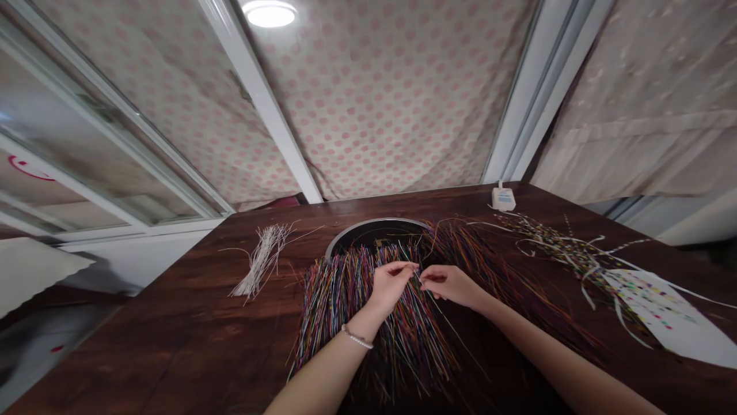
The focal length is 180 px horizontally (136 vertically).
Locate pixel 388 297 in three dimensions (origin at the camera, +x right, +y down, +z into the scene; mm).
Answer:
(23, 183, 285)

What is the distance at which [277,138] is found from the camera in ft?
1.869

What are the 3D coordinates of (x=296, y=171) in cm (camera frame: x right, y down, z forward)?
(-28.1, -18.4, 65.8)

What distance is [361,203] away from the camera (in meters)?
0.749

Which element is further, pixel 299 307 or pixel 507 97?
pixel 507 97

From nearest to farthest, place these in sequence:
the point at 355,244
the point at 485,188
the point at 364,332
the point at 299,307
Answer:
the point at 364,332 < the point at 299,307 < the point at 355,244 < the point at 485,188

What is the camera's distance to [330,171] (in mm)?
725

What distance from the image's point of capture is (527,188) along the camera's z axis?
70.6 centimetres

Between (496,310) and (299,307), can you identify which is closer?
(496,310)

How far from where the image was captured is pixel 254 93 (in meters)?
0.480

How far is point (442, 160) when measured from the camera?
0.755 metres

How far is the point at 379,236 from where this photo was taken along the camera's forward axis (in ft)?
1.688

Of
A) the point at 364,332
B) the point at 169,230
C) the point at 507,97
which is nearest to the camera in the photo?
the point at 364,332

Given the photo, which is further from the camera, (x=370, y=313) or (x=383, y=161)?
(x=383, y=161)

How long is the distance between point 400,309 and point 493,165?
771 mm

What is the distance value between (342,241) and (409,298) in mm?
253

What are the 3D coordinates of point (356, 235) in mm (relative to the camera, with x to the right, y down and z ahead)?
(-50, 100, 528)

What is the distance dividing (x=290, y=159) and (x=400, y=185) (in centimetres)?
45.5

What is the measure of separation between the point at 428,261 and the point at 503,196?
39.4cm

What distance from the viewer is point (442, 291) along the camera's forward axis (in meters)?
0.299

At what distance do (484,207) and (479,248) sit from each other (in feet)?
0.768

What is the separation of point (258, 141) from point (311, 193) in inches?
11.25

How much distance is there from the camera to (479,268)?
14.93 inches
